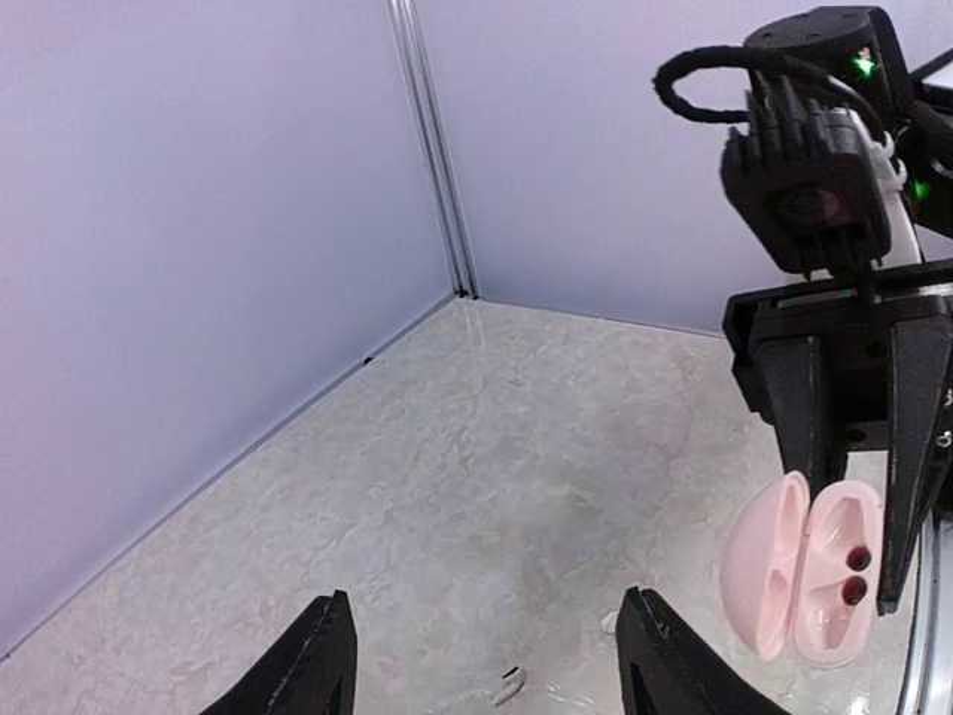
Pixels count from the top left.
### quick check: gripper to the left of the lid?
Yes.

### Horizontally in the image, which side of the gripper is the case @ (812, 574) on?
Right.

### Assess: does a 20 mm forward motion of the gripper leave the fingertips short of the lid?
No.

